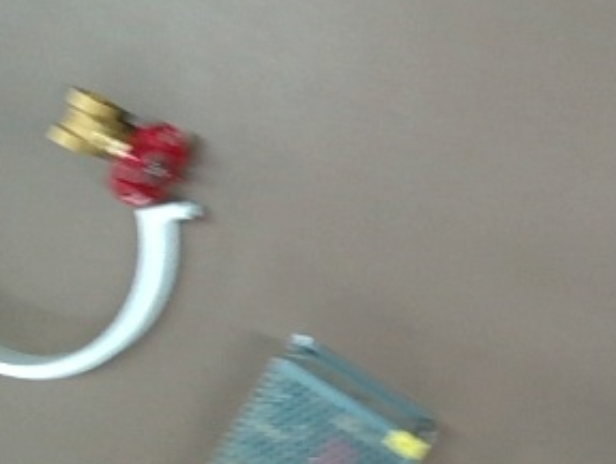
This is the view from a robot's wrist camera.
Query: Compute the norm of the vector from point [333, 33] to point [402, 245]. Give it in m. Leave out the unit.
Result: 0.134
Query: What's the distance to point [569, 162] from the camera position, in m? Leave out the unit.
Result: 0.483
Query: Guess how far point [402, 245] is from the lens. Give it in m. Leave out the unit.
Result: 0.508
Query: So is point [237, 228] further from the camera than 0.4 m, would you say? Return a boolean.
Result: true
